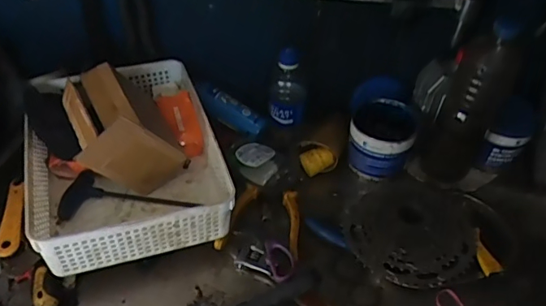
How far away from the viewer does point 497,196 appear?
0.729 meters

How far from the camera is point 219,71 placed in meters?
0.827

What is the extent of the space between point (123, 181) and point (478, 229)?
0.498 metres

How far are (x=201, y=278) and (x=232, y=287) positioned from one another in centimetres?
4.3

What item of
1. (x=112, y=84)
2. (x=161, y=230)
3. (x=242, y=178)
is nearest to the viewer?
(x=161, y=230)

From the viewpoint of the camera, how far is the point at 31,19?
30.76 inches

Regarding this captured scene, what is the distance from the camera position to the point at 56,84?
73.9 cm

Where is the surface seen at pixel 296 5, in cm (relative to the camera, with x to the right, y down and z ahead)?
(3.5, -22.6, 73.2)

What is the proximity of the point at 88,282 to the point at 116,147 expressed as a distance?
182 mm

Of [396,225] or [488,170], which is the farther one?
[488,170]

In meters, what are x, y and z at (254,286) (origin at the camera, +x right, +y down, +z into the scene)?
(-0.024, 0.179, 0.637)

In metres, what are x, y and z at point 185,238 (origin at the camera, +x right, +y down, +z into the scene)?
(-0.113, 0.110, 0.617)

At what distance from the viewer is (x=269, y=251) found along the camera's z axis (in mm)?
647

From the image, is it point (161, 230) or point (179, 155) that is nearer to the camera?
point (161, 230)

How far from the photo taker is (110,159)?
61.8 cm

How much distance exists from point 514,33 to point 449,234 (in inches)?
10.70

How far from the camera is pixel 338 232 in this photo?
65.7 cm

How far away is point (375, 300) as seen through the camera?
2.001ft

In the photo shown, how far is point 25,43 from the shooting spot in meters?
0.811

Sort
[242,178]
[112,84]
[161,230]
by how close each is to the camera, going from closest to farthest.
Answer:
[161,230], [112,84], [242,178]

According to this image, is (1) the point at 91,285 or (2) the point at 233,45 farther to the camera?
(2) the point at 233,45

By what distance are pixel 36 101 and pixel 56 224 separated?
0.178 meters
